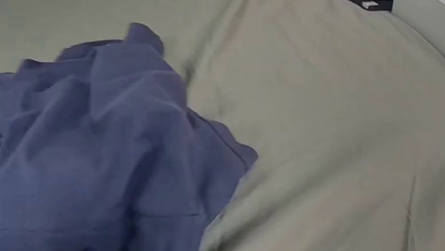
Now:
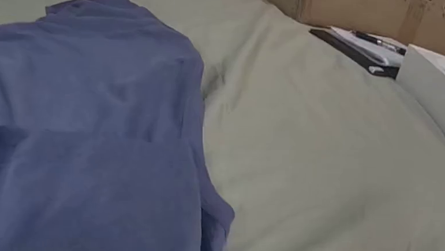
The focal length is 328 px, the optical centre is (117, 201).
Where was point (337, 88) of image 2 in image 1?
[329, 30]
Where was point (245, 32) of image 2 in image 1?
out of view
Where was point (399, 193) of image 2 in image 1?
[400, 125]
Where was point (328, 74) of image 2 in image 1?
[319, 17]
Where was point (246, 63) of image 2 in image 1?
[234, 22]
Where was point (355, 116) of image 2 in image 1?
[349, 55]
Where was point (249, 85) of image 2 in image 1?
[237, 43]
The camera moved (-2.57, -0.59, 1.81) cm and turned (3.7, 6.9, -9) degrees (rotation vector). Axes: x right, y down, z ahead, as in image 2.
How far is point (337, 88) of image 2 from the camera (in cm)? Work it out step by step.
Match in image 1: (329, 30)
Lens distortion: too large to triangulate
Estimated depth ≈ 31.5 cm
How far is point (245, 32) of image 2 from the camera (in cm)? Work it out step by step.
Match in image 1: out of view, so can't triangulate
Estimated depth ≈ 41.9 cm
